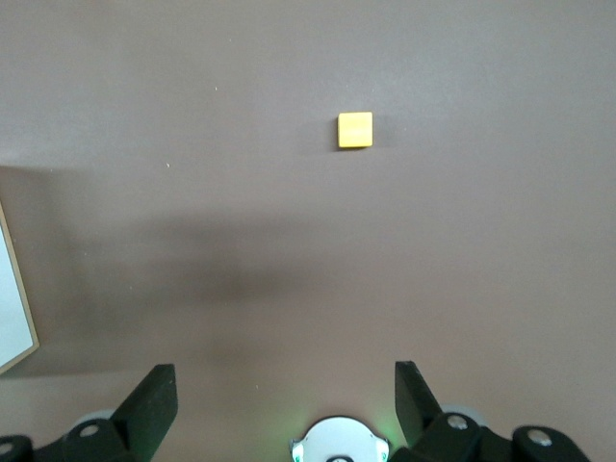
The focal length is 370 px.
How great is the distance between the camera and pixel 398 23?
0.57 metres

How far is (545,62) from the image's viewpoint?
1.875ft

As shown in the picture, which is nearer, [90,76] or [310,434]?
[90,76]

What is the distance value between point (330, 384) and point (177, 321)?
0.31m

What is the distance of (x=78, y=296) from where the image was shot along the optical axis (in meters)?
0.69

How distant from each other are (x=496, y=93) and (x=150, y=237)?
2.050 feet

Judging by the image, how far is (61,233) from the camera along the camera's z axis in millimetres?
663

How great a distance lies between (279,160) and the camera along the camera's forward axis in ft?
2.04

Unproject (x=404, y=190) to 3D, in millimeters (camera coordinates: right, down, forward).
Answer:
(158, -71, 623)

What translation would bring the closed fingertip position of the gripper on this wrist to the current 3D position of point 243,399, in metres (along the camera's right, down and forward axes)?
(-0.120, 0.265, 0.556)

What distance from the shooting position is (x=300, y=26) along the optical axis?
57.6cm

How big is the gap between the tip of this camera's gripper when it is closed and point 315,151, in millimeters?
492

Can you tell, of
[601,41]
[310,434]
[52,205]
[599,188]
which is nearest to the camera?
[601,41]

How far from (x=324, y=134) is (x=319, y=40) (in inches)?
5.62

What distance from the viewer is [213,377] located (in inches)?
28.05

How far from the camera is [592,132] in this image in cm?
59.1

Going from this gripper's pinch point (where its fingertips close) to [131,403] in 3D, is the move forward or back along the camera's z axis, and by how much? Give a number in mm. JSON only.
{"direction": "back", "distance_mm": 47}

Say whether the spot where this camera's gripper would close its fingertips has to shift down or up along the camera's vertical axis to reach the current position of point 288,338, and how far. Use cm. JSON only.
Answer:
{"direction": "down", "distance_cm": 13.6}

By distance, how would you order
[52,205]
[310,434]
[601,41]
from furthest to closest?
[310,434]
[52,205]
[601,41]

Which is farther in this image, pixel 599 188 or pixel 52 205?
pixel 52 205

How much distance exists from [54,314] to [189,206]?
344 millimetres

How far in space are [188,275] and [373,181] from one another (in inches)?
14.49

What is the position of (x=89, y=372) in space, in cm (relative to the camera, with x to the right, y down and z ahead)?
(-43.1, 27.5, 72.2)

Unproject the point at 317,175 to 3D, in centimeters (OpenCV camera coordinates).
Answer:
(1.1, -9.5, 62.4)

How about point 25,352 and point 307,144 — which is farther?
point 25,352

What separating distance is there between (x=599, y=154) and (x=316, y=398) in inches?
25.54

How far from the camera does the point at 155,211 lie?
64.8 centimetres
